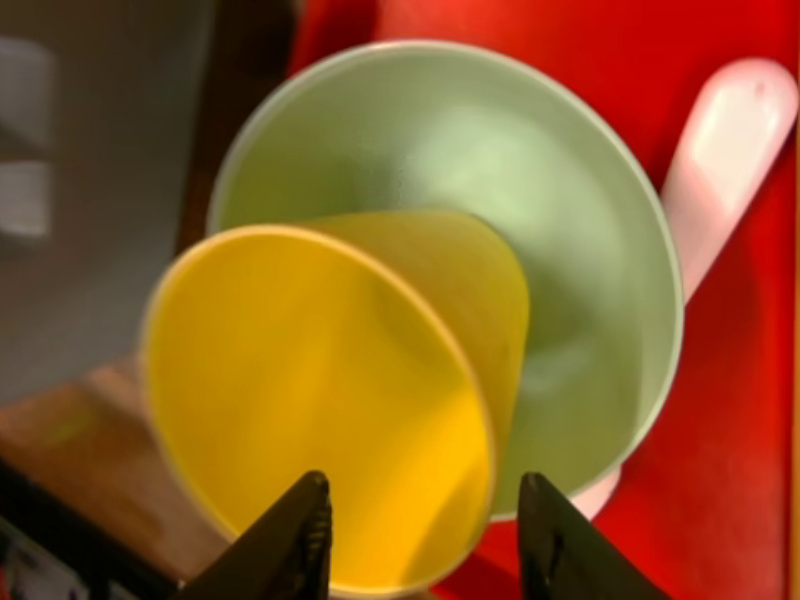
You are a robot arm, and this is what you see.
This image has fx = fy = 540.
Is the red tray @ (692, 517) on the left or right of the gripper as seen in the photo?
right
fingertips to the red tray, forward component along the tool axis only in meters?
0.057
